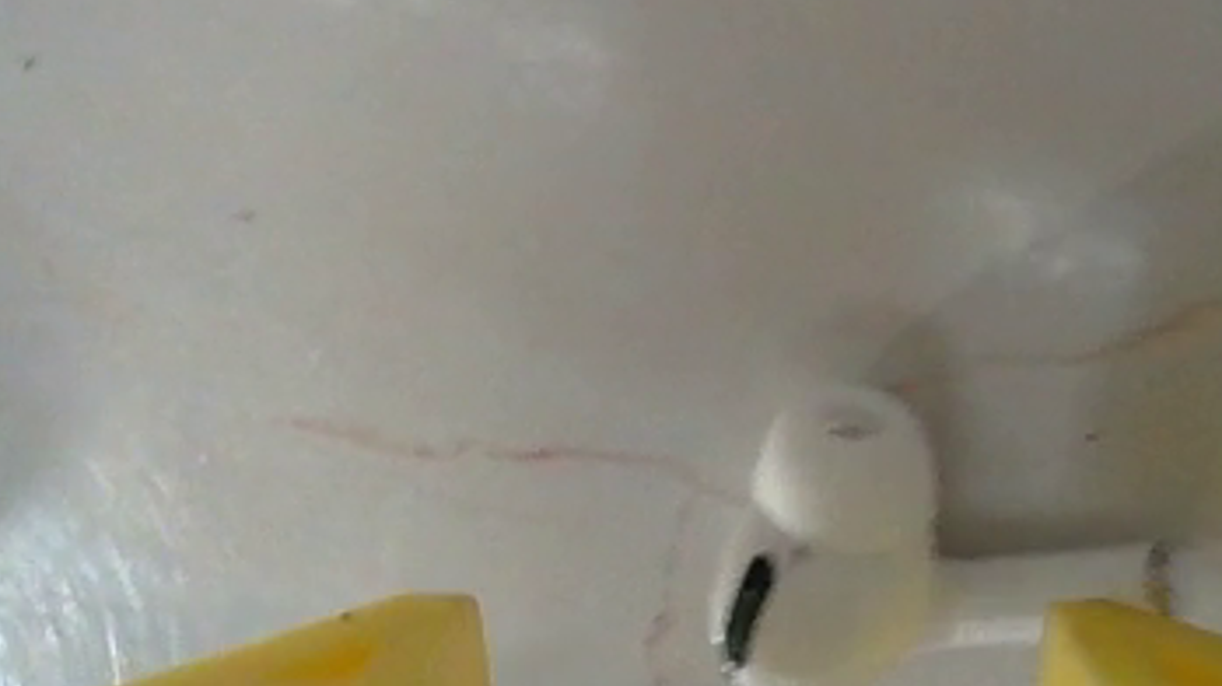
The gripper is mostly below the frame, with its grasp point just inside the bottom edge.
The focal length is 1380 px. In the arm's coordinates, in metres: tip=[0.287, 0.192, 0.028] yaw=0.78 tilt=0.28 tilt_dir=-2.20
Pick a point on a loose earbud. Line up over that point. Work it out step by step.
Loose earbud: at (821, 558)
Going straight down, the gripper lands at: (762, 659)
Error right in the image ≈ 0.003 m
Error up in the image ≈ 0.008 m
Image right, in the arm's axes = (cos(yaw), sin(yaw)) = (cos(0.78), sin(0.78)) = (0.711, 0.703)
Image up, in the arm's axes = (-sin(yaw), cos(yaw)) = (-0.703, 0.711)
Move = error right × image right + error up × image up = 0.003 × (0.711, 0.703) + 0.008 × (-0.703, 0.711) = (-0.003, 0.008) m
Goal = tip + move = (0.287, 0.192) + (-0.003, 0.008) = (0.284, 0.200) m
Distance to move = √((-0.003)² + 0.008²) = 0.009 m
Lined up before moving (within 0.02 m)? 0.009 < 0.02, so yes
